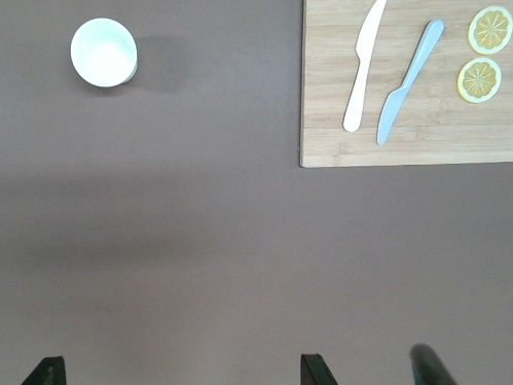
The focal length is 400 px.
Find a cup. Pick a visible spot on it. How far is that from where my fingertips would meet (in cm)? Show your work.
Where the fingertips would meet: at (183, 360), depth ~ 16.4 cm
Cup: at (102, 49), depth ~ 50.7 cm
Ahead = object depth - fingertip depth = 50.7 - 16.4 = 34.3 cm
Right of the fingertips ~ -12.6 cm
Down from the fingertips ~ -27.2 cm
Distance = sqrt(ahead**2 + right**2 + down**2) = sqrt(34.3**2 + (-12.6)**2 + (-27.2)**2) = 45.6 cm
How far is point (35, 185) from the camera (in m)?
0.580
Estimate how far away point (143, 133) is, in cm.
56.5
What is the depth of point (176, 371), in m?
0.652
